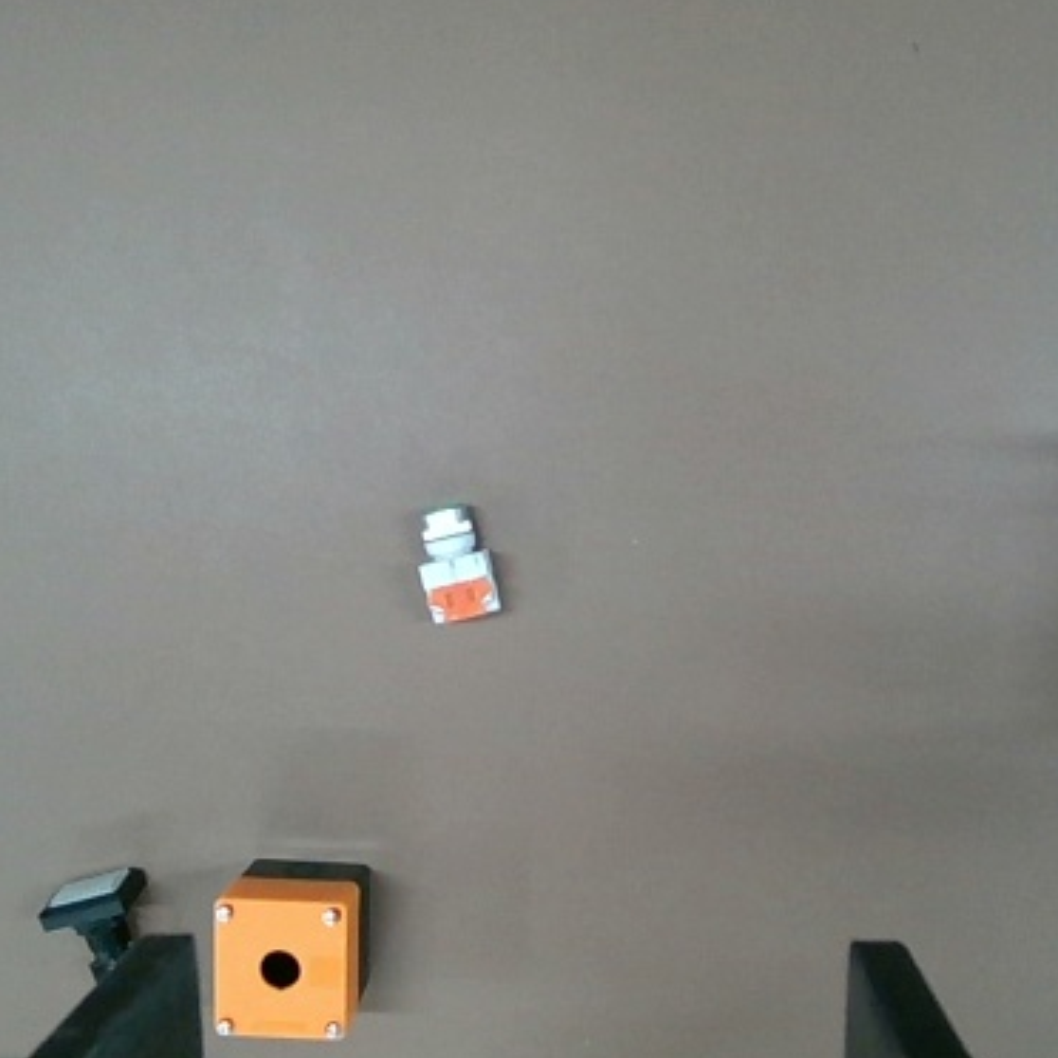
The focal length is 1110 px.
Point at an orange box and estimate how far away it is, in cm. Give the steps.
Position in the image: (288, 917)
Opposite edges: (213, 946), (364, 954)
Size in the image = √((364 - 213)² + (954 - 946)²) = 151 px
Real size ≈ 8.0 cm
Depth = focal length × real size / size in the image = 1110 × 8.0 / 151 = 58.8 cm
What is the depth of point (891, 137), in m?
0.607
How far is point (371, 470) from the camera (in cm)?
62.5
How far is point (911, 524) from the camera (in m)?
0.627
